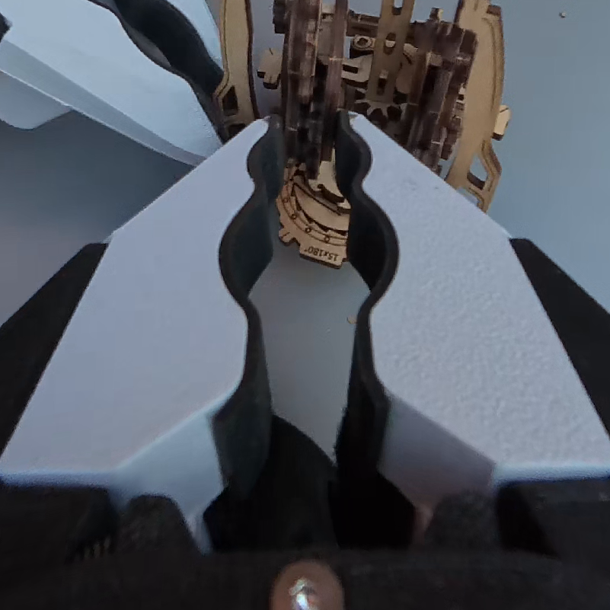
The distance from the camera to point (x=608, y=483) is 3in.
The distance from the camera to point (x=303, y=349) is 7in.
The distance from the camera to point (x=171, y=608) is 2in.
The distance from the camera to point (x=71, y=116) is 8in.
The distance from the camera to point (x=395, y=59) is 5in.
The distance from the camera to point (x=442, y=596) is 2in.
